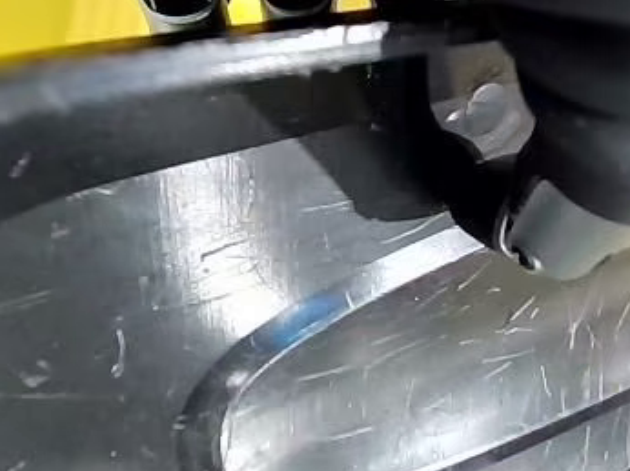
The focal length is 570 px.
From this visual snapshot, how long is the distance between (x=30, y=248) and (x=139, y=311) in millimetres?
23

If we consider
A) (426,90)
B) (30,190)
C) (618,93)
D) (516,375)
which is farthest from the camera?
(516,375)

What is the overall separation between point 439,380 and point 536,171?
7.6 cm

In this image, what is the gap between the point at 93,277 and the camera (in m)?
0.107

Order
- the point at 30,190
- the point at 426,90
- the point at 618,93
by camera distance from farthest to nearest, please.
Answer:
the point at 426,90 > the point at 30,190 > the point at 618,93

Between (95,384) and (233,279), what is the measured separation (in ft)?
0.108

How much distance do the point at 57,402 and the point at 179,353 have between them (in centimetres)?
2.3

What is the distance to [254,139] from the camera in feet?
0.362

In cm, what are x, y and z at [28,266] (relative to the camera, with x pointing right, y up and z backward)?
(-5.0, -0.5, -10.2)

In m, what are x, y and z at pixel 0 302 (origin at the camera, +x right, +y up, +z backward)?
(-0.054, -0.012, -0.102)

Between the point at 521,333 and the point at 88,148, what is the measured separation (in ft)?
0.387

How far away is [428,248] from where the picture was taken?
13.4 centimetres

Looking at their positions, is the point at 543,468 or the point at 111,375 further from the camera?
the point at 543,468

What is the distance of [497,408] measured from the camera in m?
0.156

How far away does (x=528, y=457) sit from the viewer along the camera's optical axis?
0.164 metres

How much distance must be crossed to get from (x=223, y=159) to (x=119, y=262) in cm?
2.7

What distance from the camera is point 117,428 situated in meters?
0.117

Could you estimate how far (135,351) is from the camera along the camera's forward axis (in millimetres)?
114

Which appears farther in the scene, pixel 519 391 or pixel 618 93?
pixel 519 391

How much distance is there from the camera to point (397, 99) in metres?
0.119

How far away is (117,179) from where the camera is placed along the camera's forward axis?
0.339 ft

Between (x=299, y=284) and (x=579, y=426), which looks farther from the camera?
(x=579, y=426)

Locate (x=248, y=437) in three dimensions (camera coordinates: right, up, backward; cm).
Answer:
(-1.5, -4.5, -12.9)
